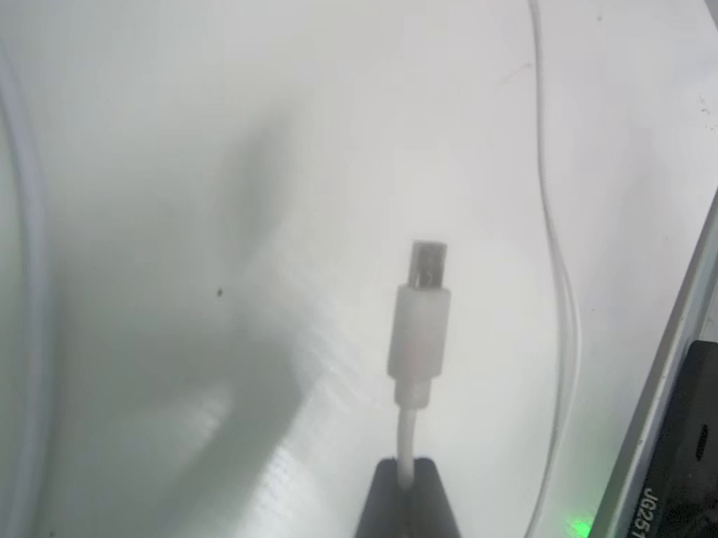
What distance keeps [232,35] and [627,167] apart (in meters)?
0.179

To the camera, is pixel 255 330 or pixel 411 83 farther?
pixel 411 83

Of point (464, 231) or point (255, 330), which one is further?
point (464, 231)

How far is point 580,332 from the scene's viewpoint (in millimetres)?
186

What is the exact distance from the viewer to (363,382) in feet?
0.457

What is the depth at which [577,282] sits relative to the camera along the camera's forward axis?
0.185 metres

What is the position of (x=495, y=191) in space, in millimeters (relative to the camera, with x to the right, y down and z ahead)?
(50, -27, 164)

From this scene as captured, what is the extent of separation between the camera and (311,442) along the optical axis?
0.434ft

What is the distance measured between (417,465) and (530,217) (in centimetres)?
10.8

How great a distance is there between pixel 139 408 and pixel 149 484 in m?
0.016

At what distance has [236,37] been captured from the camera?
12.0cm

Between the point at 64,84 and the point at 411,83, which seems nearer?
the point at 64,84

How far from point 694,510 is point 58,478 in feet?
0.746

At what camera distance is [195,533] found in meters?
0.119

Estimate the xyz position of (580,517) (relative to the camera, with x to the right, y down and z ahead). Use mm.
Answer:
(85, 88, 185)

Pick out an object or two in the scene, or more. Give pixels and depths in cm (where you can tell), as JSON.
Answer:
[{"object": "charging cable", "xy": [406, 426]}, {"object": "table", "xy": [168, 83], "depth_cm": 11.3}]

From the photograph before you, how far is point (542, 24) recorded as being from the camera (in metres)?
0.176

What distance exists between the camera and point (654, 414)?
8.16 inches
